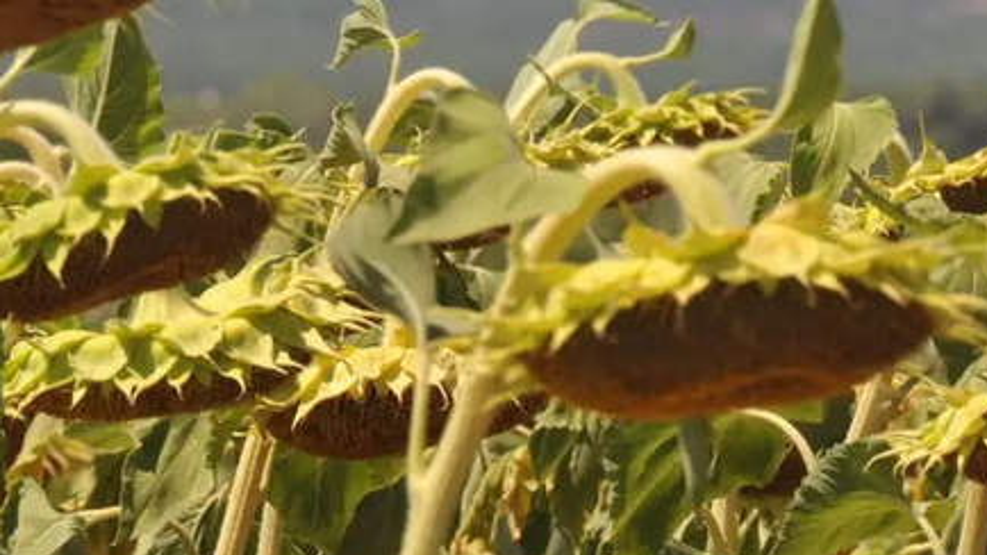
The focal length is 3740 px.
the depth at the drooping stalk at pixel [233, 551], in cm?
259
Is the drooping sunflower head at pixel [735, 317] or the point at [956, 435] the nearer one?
drooping sunflower head at pixel [735, 317]
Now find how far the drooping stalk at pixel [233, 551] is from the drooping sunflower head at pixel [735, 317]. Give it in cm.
106
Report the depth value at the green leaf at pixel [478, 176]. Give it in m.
1.73
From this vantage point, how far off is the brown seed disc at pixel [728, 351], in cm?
160
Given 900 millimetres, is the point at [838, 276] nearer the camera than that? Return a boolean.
false
